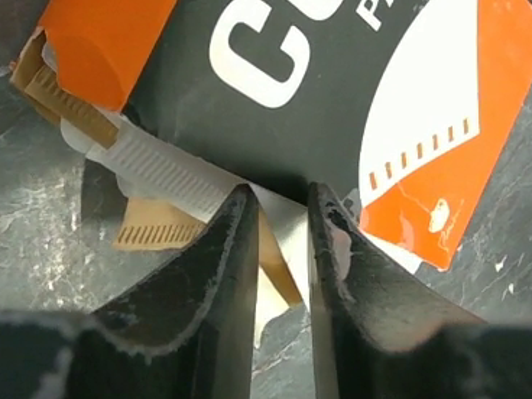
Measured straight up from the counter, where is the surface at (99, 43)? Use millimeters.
50
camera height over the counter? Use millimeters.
155
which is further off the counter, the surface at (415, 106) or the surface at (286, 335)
surface at (415, 106)
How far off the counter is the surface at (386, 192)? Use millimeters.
54
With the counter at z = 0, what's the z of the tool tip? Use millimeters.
49
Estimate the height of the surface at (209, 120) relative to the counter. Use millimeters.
55
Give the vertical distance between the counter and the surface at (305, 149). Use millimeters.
54
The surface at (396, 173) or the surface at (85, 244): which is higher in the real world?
surface at (396, 173)
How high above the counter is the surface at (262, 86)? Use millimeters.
55
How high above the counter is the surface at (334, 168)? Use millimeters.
54
